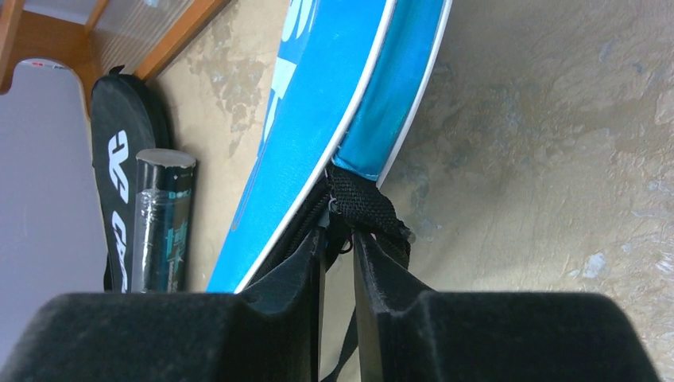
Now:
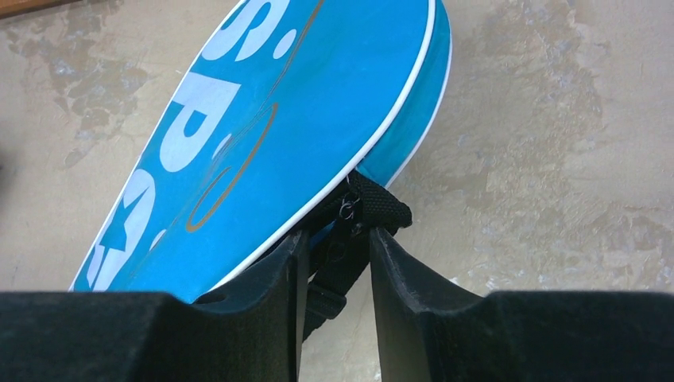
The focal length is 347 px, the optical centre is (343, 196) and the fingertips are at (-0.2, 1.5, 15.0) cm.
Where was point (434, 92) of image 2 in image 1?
[424, 42]
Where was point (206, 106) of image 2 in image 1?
[281, 90]
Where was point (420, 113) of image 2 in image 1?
[404, 75]
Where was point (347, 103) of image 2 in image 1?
[336, 70]
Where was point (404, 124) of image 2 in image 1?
[382, 95]
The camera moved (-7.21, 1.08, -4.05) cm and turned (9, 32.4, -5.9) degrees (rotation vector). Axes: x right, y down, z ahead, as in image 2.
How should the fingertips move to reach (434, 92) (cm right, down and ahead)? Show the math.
Same point in image 1: (424, 42)
Lens distortion: small
Without the rotation = (424, 42) rotated by (-9, -32.4, 5.9) degrees = (235, 101)
Parallax in x = 235 − 434 = -199 px
Pixels from centre = 235 − 343 = -108 px
Depth = (focal length × move right − pixels from centre × move ahead) / parallax = (347 × (-7.21) − (-108) × (-4.05)) / (-199) = (-2501.87 − 437.4) / (-199) = -2939.27 / (-199) = 14.8 cm
Right of the camera = (x − centre x) × depth / focal length = (434 − 343) × 14.8 / 347 = 3.9 cm
Down from the camera = (y − centre y) × depth / focal length = (92 − 196) × 14.8 / 347 = -4.4 cm
From the fingertips = (right, down, depth) − fingertips = (3.9, -4.4, 14.8) − (-0.2, 1.5, 15.0) = (4.1, -5.9, -0.2) cm
Between the fingers? no
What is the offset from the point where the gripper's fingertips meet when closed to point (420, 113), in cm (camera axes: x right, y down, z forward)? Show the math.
Same point in image 1: (404, 75)
Lens distortion: small
Without the rotation = (404, 75) rotated by (-9, -32.4, 5.9) degrees = (211, 126)
Parallax in x = 211 − 420 = -209 px
Pixels from centre = 211 − 343 = -132 px
Depth = (focal length × move right − pixels from centre × move ahead) / parallax = (347 × (-7.21) − (-132) × (-4.05)) / (-209) = (-2501.87 − 534.6) / (-209) = -3036.47 / (-209) = 14.5 cm
Right of the camera = (x − centre x) × depth / focal length = (420 − 343) × 14.5 / 347 = 3.2 cm
Down from the camera = (y − centre y) × depth / focal length = (113 − 196) × 14.5 / 347 = -3.5 cm
From the fingertips = (right, down, depth) − fingertips = (3.2, -3.5, 14.5) − (-0.2, 1.5, 15.0) = (3.4, -5.0, -0.5) cm
Between the fingers? no
